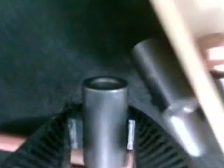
### Any idea how far the copper bolt near 8,141 is from the grey sleeve near 105,138? (in inches)
I'd say 2.7 inches.

### How far off is the copper bolt near 8,141 from whoever took this picture? (in inches)
6.3 inches.

### What margin of depth does the point at 32,122 have over the cardboard box near 177,42? (in inches)
It's 2.1 inches farther away.

### 2.4 inches — is the point at 82,141 closer than that to the camera? True or false?
False.

### The point at 113,70 or the grey sleeve near 105,138: which one is nearer the camera?
I'd say the grey sleeve near 105,138.

### When you look at this photo, can you tell me which of the two, the point at 39,67 or the point at 60,147, is positioned farther away from the camera that took it?
That's the point at 39,67.

### How far does the point at 135,120 lie from the point of view of this shot? (in inches)
Looks like 4.9 inches.

